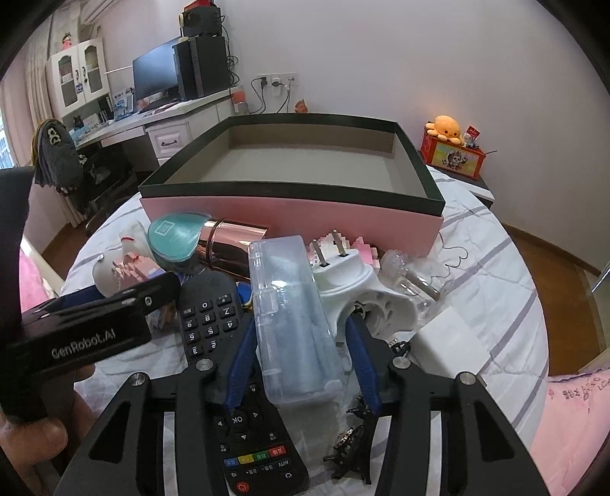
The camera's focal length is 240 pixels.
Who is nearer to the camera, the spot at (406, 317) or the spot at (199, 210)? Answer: The spot at (406, 317)
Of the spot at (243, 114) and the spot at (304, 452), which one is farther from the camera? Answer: The spot at (243, 114)
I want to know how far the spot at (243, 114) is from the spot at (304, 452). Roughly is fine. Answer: 150 centimetres
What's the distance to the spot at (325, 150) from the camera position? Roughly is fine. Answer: 33 centimetres
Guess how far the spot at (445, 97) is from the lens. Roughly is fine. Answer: 86 centimetres
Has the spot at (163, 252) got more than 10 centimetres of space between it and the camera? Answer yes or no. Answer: Yes
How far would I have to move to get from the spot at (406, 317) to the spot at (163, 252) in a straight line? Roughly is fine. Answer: 18 centimetres
